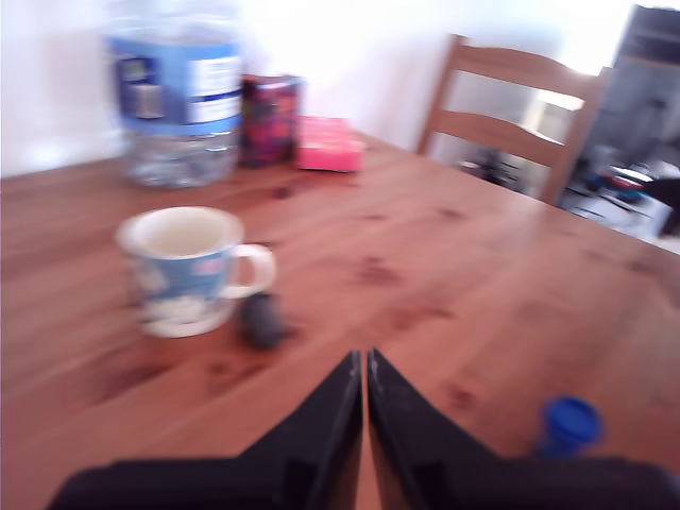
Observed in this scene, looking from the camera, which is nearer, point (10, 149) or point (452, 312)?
point (452, 312)

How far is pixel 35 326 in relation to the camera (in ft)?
1.23

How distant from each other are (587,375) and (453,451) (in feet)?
1.24

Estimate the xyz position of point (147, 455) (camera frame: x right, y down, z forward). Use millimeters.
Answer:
(-120, 120, 295)

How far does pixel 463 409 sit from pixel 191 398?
7.69 inches

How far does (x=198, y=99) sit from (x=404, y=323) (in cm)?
35.8

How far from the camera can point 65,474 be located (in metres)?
0.28

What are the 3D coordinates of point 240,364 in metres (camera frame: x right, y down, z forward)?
(-0.078, 0.081, 0.365)

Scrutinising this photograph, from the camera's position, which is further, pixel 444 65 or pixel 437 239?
pixel 444 65

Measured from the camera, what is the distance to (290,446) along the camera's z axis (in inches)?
3.15

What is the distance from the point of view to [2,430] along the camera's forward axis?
29.7 cm

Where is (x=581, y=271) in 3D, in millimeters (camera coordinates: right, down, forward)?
(268, 14, 542)

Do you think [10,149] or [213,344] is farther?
[10,149]

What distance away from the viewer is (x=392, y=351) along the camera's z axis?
15.66 inches

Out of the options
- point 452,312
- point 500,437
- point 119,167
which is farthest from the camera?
point 119,167

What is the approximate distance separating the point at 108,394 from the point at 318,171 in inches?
17.67

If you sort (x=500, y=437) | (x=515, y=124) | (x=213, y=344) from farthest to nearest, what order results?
(x=515, y=124)
(x=213, y=344)
(x=500, y=437)

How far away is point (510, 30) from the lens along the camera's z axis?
49.43 inches

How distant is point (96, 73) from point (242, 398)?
1.653 feet

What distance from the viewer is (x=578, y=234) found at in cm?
62.2

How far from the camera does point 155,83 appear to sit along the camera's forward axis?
543 mm

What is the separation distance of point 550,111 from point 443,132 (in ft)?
1.41

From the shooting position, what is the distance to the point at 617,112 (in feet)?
5.43
